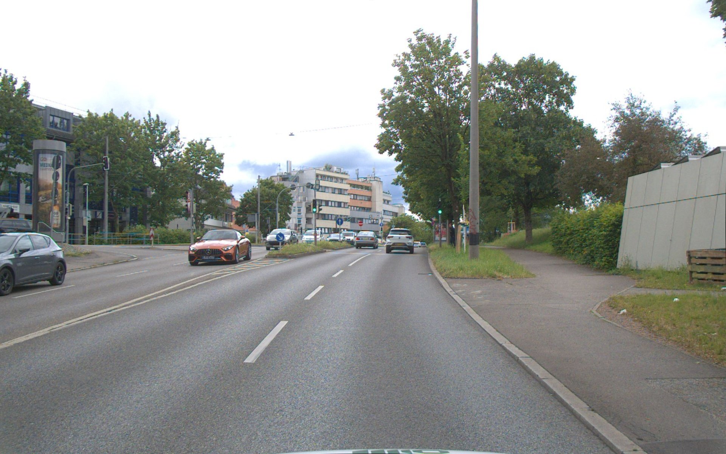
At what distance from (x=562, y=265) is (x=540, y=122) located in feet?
63.2

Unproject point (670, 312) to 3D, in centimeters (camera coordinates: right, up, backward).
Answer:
(477, -135, -965)

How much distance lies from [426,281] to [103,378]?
12.8 metres

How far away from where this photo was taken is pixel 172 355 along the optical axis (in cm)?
703

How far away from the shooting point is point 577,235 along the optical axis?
26.2 meters

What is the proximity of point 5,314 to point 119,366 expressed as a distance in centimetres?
541

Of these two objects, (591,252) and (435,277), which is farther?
(591,252)

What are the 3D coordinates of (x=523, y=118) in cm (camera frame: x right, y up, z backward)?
(1005, 651, -3967)

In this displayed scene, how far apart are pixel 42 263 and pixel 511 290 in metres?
11.8

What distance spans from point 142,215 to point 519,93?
5560 centimetres

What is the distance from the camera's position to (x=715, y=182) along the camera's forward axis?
16349 mm

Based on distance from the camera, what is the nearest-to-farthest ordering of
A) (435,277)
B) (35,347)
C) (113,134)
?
(35,347) < (435,277) < (113,134)

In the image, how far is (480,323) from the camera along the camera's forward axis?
986cm

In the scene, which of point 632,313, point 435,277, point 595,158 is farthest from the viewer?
point 595,158

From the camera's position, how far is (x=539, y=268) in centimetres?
2292

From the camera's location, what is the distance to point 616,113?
89.8ft

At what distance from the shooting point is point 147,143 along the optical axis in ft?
224

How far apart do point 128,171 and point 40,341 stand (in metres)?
59.8

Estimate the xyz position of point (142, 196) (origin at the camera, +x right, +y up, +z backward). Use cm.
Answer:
(-2622, 299, -7079)

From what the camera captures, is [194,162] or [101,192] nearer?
[101,192]

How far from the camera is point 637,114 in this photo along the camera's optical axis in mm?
28231

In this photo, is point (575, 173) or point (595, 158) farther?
point (595, 158)

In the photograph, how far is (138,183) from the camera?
70088 millimetres
